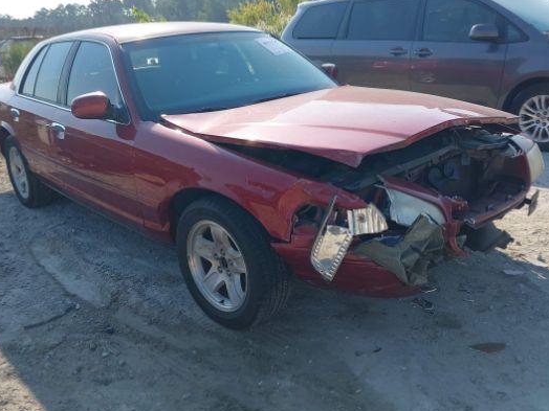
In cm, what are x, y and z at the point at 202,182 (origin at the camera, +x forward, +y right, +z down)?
(308, -39, -13)

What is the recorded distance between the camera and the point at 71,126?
13.6 ft

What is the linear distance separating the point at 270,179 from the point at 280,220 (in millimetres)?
207

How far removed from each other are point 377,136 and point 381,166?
24 cm

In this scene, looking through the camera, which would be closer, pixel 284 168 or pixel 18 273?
pixel 284 168

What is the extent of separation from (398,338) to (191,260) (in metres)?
1.28

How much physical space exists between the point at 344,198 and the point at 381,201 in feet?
1.00

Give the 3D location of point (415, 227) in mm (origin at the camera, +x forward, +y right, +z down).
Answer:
(2598, 649, 101)

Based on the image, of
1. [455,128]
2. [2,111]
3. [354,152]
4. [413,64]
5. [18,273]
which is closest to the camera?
[354,152]

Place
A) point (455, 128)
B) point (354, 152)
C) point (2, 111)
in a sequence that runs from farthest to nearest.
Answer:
point (2, 111)
point (455, 128)
point (354, 152)

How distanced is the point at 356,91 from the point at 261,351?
6.44 ft

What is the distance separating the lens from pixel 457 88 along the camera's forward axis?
6.64m

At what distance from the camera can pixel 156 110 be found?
3.60 metres

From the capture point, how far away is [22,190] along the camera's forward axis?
18.6ft

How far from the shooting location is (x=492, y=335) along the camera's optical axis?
10.2 ft

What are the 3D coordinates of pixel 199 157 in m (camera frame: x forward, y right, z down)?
(3.09, -0.41, -0.27)

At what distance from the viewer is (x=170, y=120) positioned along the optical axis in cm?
343

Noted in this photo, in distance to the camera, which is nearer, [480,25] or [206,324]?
[206,324]

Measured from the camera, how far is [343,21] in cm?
761

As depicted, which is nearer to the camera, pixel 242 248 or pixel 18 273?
pixel 242 248

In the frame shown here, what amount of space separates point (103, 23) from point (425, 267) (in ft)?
242

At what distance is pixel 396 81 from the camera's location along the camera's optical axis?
7099 mm

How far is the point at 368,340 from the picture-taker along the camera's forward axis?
3154mm
